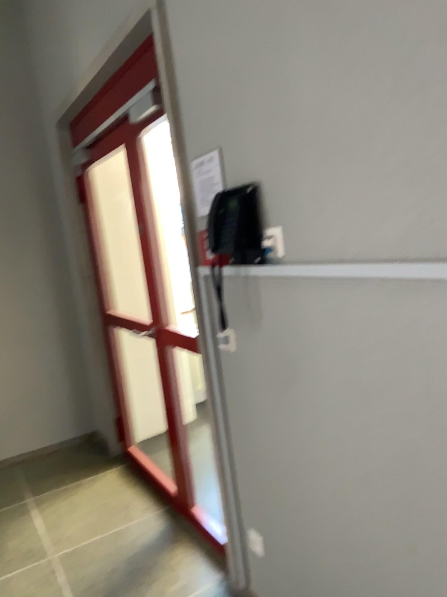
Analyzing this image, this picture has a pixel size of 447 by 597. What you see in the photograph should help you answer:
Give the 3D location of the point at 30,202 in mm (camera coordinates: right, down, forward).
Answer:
(-1464, -707, 3717)

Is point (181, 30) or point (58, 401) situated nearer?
point (181, 30)

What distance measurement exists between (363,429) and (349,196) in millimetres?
601

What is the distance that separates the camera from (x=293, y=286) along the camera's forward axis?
145 cm

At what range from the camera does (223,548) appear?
7.67 feet

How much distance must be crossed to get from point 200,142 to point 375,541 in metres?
1.37

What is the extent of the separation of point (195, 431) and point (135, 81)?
269cm

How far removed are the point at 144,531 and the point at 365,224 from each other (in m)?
2.22

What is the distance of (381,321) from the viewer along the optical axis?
117 centimetres

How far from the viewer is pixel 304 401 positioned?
58.8 inches

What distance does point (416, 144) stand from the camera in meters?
1.00

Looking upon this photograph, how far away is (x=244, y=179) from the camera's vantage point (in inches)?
61.7

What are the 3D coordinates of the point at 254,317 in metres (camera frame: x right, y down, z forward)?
(0.10, 0.07, 1.66)

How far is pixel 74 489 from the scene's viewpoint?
3.22 metres

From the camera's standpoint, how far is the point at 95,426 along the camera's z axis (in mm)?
4031

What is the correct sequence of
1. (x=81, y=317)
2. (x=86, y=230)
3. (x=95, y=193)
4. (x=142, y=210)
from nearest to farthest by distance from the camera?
(x=142, y=210) → (x=86, y=230) → (x=95, y=193) → (x=81, y=317)

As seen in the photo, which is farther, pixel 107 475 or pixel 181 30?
pixel 107 475

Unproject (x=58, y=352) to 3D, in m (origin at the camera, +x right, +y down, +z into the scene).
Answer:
(-1.32, 0.44, 3.90)

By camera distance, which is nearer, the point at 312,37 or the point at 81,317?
the point at 312,37

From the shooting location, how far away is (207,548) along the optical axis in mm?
2453

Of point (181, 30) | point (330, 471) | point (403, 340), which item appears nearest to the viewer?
point (403, 340)

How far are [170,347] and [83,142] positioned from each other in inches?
58.5

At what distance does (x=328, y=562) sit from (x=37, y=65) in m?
3.61
